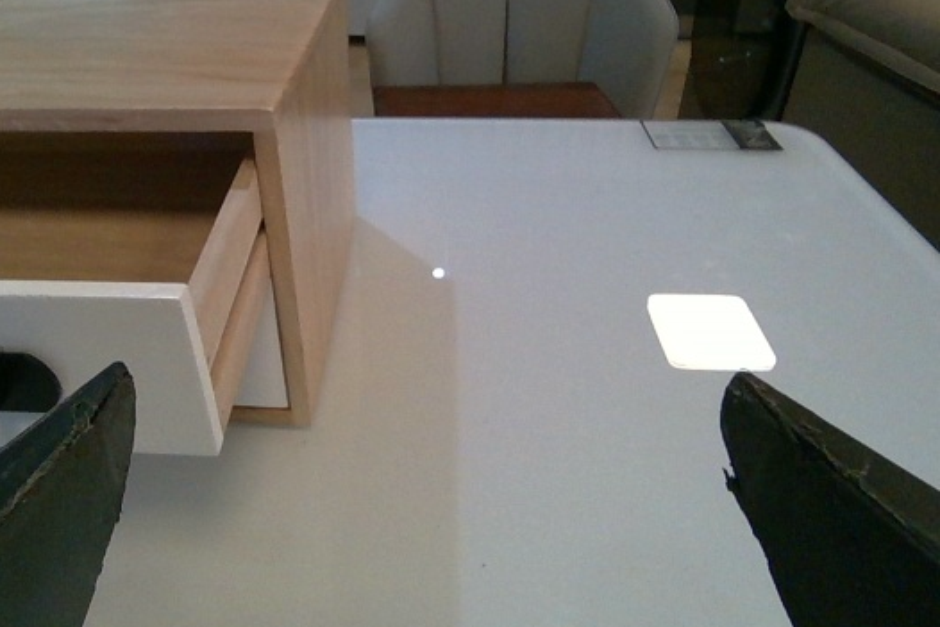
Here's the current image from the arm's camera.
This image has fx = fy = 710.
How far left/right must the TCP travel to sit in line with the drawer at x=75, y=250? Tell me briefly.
Close to 168 mm to the left.
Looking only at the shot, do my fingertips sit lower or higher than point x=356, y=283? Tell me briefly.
The fingertips are lower in the shot.
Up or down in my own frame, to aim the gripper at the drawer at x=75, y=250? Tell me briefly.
It's down.
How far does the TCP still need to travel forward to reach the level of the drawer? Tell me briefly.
Around 253 mm to go.
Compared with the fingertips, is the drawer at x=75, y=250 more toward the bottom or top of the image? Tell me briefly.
The drawer at x=75, y=250 is closer to the top edge than the fingertips.
